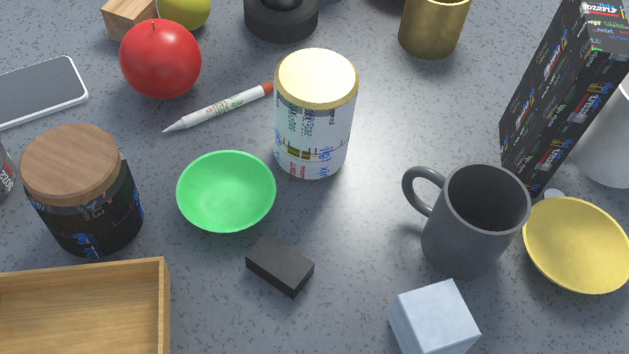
1. Find which of the jar at <82, 189> and the bowl at <225, 191> lies farther from the camera.
the bowl
2. hey which is further back, the point at <83, 322> or the mug at <607, 142>
the mug at <607, 142>
3. If I'm looking through this camera, how far away is the can at <313, 112>?
about 45.1 centimeters
4. Need depth of the point at <229, 222> from the camera.
about 49.9 centimeters
5. What is the depth value of the point at <53, 81>?
about 57.9 centimeters
6. depth of the point at <270, 69>
about 62.1 centimeters
7. Is the separation between the point at <532, 46> and the camera under 32 centimeters? True or false?
false
8. What's the camera's distance to the point at <128, 326>?
about 44.0 centimeters
